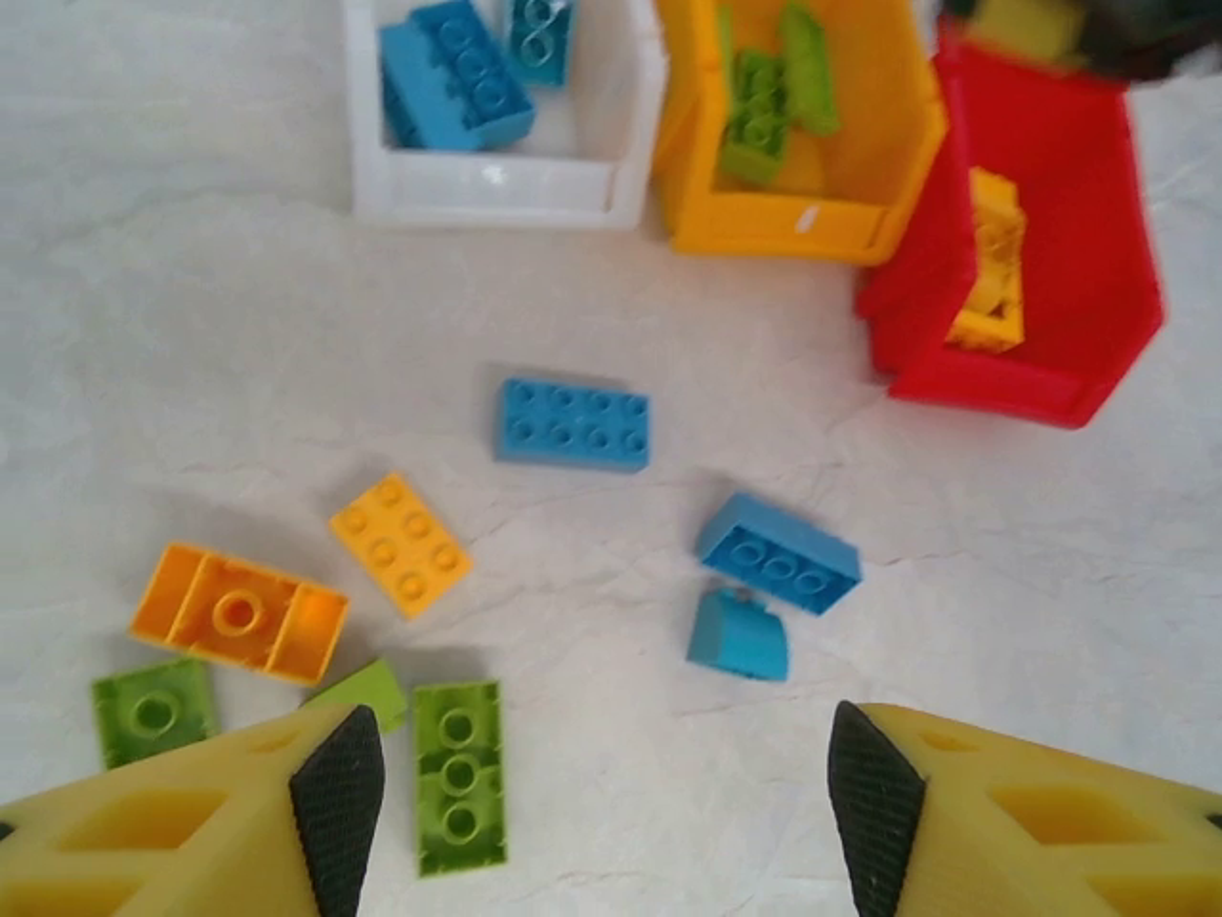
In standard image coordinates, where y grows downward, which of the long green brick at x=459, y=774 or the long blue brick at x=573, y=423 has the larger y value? The long green brick.
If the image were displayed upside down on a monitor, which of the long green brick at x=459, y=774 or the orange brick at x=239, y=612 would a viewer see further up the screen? The long green brick.
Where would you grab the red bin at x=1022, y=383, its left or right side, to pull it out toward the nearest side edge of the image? Right.
